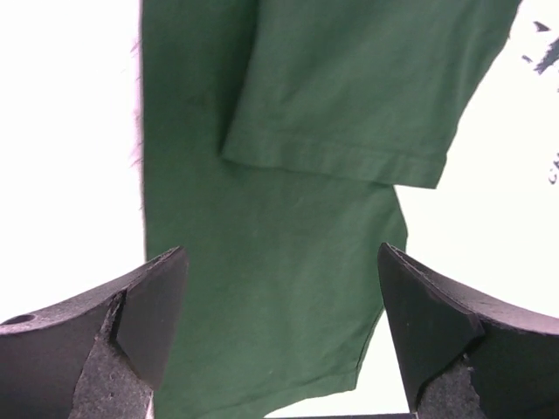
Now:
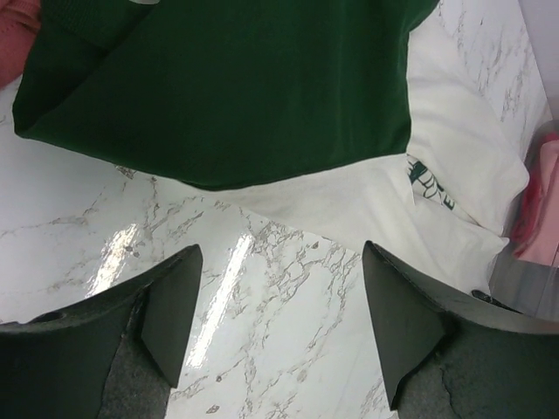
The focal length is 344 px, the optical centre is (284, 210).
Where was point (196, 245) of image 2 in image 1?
on the gripper
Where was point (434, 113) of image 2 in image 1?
out of view
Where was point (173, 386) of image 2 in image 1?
on the gripper
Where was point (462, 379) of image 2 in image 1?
on the gripper
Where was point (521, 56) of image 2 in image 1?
out of view
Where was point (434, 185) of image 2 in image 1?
out of view
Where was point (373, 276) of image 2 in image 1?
on the gripper
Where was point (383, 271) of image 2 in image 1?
on the gripper
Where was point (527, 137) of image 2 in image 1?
out of view
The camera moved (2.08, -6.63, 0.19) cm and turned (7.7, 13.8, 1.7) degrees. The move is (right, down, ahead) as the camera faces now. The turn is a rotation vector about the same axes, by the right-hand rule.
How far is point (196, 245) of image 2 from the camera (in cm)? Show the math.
Match in image 1: it moves with the camera, so can't triangulate
Estimated depth ≈ 14.3 cm
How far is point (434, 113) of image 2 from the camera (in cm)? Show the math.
Match in image 1: out of view, so can't triangulate
Estimated depth ≈ 36.5 cm
